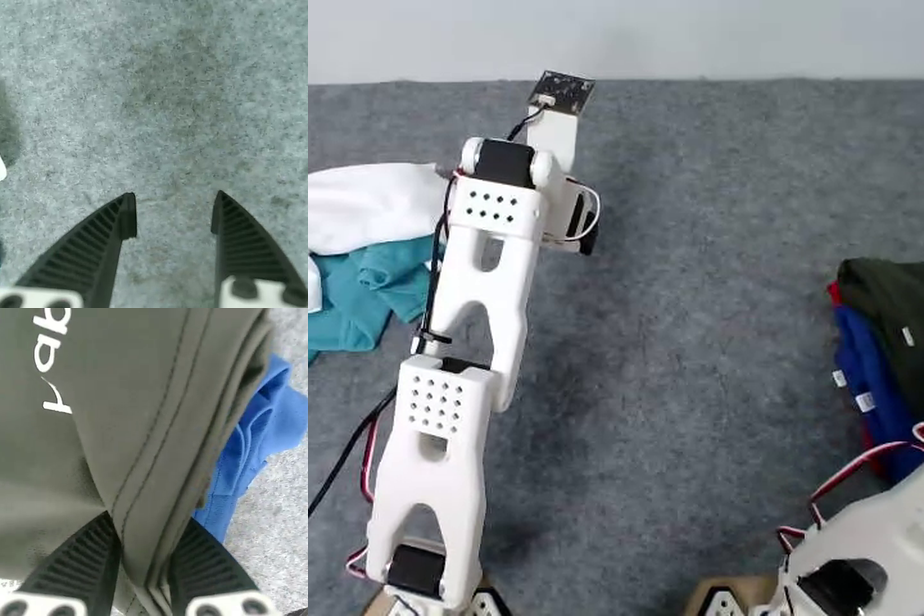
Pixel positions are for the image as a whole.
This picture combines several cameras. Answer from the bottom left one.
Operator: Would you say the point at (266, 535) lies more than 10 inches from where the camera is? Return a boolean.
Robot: False
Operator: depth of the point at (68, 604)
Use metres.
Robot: 0.074 metres.
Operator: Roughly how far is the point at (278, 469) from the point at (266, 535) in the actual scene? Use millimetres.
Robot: 56 millimetres.
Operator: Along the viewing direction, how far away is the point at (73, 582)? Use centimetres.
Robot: 8.4 centimetres.
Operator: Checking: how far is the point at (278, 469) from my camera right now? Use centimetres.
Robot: 19.1 centimetres.
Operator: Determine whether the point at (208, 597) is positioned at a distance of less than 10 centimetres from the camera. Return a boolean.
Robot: True
